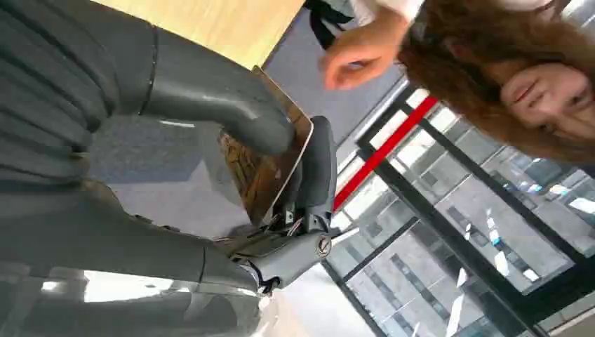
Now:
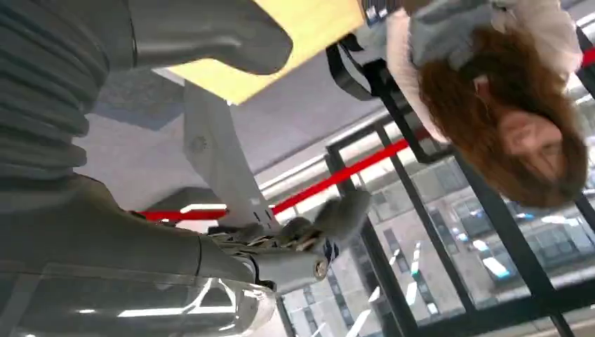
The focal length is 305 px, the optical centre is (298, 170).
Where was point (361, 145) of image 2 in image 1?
[389, 128]
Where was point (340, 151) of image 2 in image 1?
[371, 141]
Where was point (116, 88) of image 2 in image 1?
[134, 151]
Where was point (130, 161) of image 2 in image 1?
[172, 219]
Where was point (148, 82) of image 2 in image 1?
[161, 135]
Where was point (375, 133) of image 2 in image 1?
[399, 111]
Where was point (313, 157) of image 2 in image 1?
[346, 157]
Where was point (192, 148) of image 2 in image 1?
[220, 182]
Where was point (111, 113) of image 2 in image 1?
[139, 177]
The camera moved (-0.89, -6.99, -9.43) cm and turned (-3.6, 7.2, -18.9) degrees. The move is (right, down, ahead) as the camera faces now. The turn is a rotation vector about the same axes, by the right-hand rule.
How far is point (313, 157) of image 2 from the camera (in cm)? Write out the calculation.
Same point in image 1: (346, 157)
Lens distortion: small
Corrected for the turn = (346, 157) rotated by (3.6, -7.2, 18.9) degrees = (313, 148)
Parallax in y = 148 - 157 = -9 px, too small to triangulate
Depth ≈ 336.5 cm
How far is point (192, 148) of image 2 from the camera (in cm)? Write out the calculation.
Same point in image 1: (220, 182)
Lens distortion: small
Corrected for the turn = (220, 182) rotated by (3.6, -7.2, 18.9) degrees = (182, 130)
Parallax in y = 130 - 148 = -18 px
Pixels from centre = 130 - 170 = -40 px
Depth = (focal length × move down - pixels from centre × move ahead) / parallax = (305 × (-6.99) - (-40) × (-9.43)) / (-18) = (-2131.95 - 377.2) / (-18) = -2509.15 / (-18) = 139.4 cm
